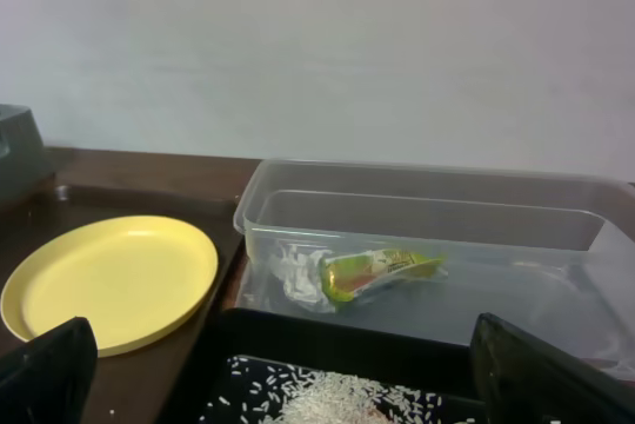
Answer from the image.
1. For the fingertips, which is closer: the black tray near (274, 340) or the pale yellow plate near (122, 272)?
The black tray.
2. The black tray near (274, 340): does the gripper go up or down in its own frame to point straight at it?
Down.
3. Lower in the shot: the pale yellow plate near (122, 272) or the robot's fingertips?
The robot's fingertips.
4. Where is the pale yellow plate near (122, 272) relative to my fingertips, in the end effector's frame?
Left: 150 mm, down: 137 mm, forward: 239 mm.
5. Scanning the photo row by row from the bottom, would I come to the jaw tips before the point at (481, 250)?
Yes.
